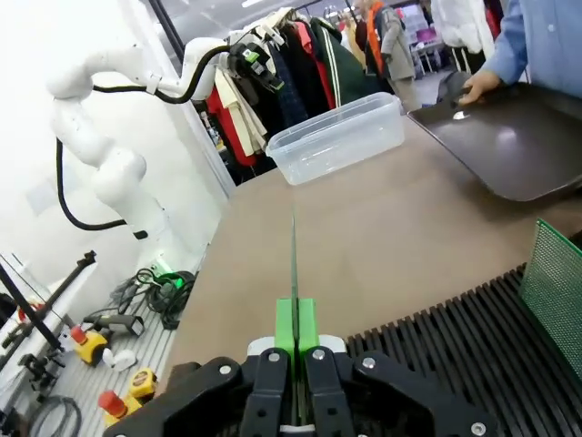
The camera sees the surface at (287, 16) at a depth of 170 centimetres.
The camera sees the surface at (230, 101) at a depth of 182 centimetres.
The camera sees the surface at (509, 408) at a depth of 16 centimetres.
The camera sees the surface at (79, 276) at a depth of 107 centimetres.
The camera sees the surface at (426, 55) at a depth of 618 centimetres.
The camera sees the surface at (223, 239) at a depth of 67 centimetres.
